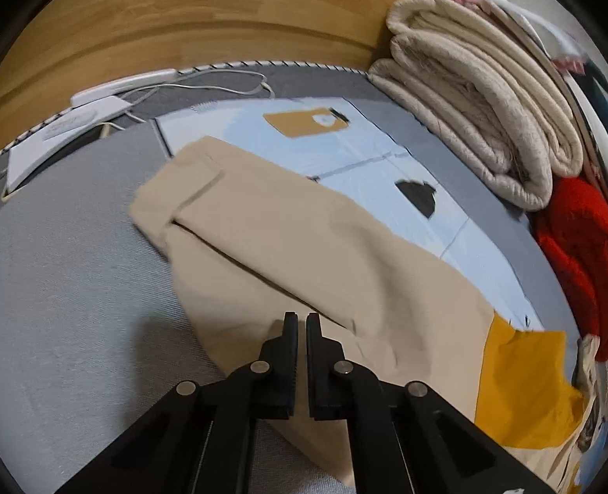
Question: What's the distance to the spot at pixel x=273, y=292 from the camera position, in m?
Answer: Approximately 0.141 m.

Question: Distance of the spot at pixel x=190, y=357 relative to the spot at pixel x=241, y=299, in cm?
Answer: About 4.6 cm.

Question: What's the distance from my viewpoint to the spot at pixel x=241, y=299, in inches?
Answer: Close to 5.2 in.

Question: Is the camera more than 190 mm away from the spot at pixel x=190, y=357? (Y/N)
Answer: N

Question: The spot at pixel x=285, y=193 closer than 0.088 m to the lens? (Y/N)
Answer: N

